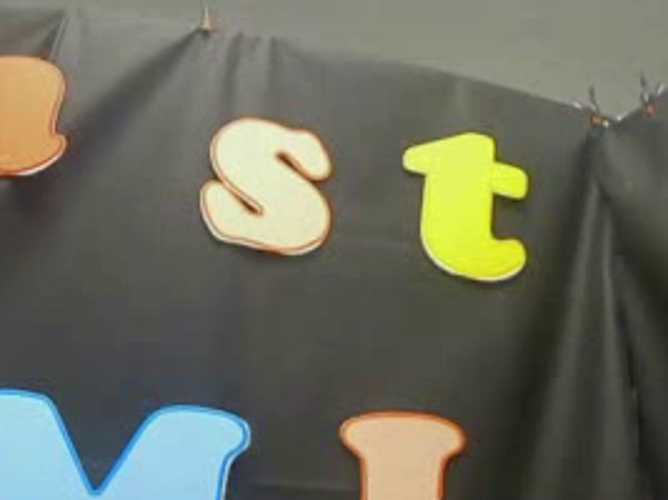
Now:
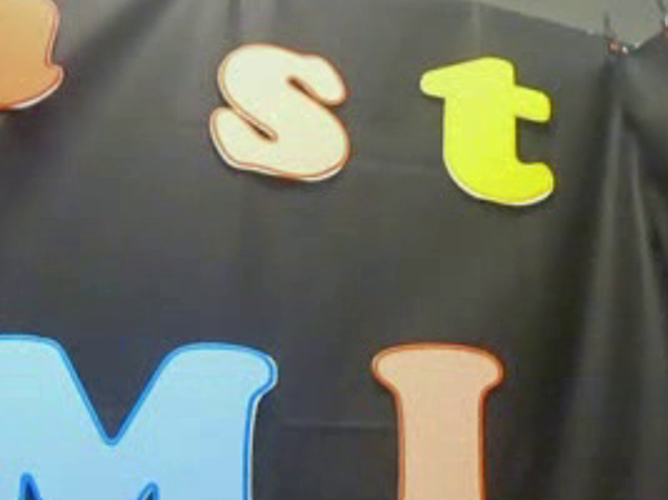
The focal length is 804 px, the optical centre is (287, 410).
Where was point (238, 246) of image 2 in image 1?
[221, 314]
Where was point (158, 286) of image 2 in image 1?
[145, 349]
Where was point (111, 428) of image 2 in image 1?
[95, 480]
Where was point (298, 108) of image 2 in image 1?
[285, 183]
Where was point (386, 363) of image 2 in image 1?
[354, 430]
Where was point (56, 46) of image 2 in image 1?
[60, 115]
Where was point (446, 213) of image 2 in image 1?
[420, 287]
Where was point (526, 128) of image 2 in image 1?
[502, 204]
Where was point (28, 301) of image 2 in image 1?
[24, 358]
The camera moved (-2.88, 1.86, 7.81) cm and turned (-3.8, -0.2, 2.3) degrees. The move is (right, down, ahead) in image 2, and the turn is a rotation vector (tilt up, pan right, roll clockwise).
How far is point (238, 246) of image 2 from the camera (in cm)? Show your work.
Match in image 1: (221, 314)
Lens distortion: too large to triangulate
Depth by eye ≈ 97.7 cm
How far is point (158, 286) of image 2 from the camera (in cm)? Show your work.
Match in image 1: (145, 349)
Lens distortion: too large to triangulate
Depth by eye ≈ 93.8 cm
